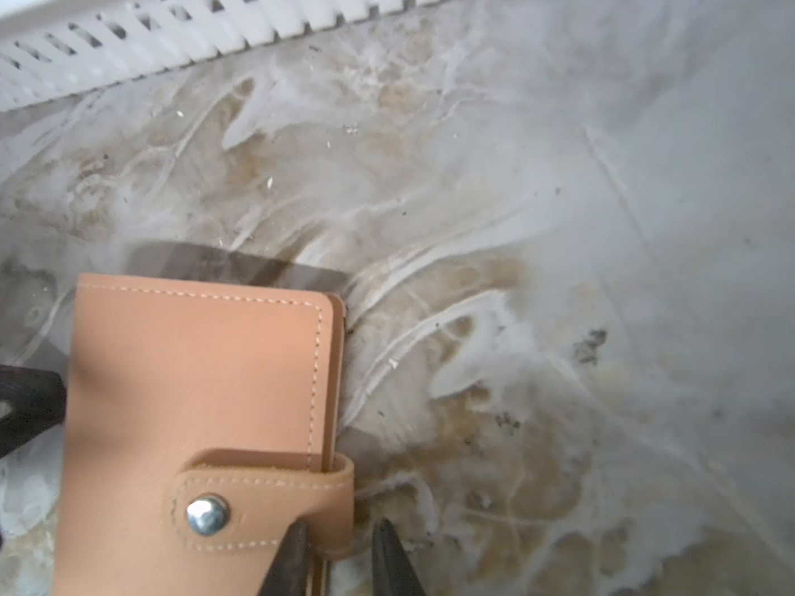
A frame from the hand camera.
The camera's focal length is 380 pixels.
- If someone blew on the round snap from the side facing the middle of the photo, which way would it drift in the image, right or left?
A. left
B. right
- A. left
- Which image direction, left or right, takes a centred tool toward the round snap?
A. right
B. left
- B. left
